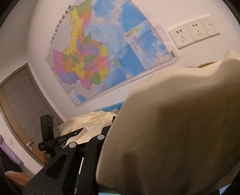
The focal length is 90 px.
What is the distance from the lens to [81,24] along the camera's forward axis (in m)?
0.344

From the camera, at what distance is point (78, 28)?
0.363 metres

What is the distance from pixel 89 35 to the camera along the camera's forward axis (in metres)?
0.377

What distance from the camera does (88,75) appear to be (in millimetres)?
543

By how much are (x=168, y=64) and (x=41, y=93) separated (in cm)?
167.6

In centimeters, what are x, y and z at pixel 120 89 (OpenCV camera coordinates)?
(0.2, -4.2, 52.0)

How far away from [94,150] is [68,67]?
66.9 cm

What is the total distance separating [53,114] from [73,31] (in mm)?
1320

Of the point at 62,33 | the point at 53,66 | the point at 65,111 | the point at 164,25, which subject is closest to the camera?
the point at 164,25

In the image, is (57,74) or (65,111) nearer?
(57,74)

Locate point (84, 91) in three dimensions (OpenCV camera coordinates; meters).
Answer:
(-0.266, -0.043, 0.653)

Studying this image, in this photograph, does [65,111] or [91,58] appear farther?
[65,111]

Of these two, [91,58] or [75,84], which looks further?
[75,84]

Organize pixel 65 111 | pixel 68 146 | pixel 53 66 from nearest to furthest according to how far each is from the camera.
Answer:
pixel 68 146 → pixel 53 66 → pixel 65 111

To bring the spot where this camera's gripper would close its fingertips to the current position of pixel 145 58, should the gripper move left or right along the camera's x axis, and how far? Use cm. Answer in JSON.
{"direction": "right", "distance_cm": 10.7}

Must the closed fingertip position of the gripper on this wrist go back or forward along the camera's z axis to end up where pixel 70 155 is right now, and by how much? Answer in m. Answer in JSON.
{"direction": "back", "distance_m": 0.076}

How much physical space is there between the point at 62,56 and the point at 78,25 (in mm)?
271

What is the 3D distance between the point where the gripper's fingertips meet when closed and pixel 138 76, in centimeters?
34.1

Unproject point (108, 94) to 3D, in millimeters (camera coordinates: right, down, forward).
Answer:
(-76, -13, 581)

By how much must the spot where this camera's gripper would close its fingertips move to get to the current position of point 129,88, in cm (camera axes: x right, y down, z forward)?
(4.6, -8.4, 36.2)

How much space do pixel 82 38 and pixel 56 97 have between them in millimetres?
890

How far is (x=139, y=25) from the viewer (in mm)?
284

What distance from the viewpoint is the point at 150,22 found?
260 millimetres

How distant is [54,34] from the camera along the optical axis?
42.3cm

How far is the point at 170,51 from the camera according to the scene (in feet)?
0.986

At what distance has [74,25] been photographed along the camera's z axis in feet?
1.166

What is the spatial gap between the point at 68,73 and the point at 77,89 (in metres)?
0.150
